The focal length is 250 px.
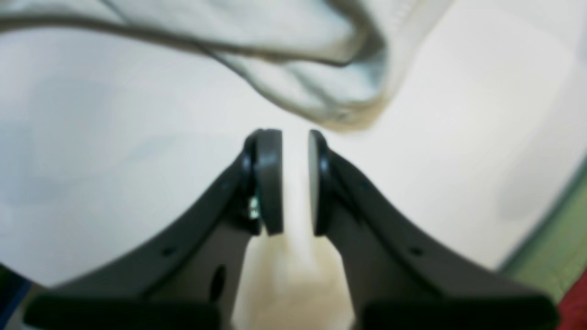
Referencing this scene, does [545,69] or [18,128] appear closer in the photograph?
[18,128]

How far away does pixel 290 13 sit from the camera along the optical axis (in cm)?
13.9

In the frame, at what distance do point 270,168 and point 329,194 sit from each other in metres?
0.023

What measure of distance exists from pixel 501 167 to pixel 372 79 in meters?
0.160

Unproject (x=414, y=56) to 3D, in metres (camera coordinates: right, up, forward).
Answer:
(0.081, 0.074, 0.168)

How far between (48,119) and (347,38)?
0.564 ft

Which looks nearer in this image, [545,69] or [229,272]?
[229,272]

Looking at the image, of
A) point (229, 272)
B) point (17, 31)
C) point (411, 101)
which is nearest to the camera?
point (229, 272)

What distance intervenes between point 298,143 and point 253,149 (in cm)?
7.9

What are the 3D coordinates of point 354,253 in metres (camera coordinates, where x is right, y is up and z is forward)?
(0.019, -0.028, 0.079)

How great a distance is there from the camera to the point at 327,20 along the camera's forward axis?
14.3 cm

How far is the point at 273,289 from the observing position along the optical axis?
0.208m

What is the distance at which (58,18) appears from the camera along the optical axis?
4.82 inches

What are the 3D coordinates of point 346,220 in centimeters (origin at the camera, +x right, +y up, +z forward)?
(1.7, -1.8, 8.1)

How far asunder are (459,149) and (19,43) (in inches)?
11.24

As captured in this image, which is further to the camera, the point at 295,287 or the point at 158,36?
the point at 295,287

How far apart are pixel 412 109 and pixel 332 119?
0.206 ft

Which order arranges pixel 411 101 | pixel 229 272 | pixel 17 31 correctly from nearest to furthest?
pixel 229 272 → pixel 17 31 → pixel 411 101

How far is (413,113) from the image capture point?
0.184m

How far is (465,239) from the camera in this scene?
0.241 m

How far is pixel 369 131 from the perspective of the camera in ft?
0.592

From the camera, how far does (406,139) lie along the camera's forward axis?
18.9 cm

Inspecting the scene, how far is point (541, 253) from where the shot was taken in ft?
0.875
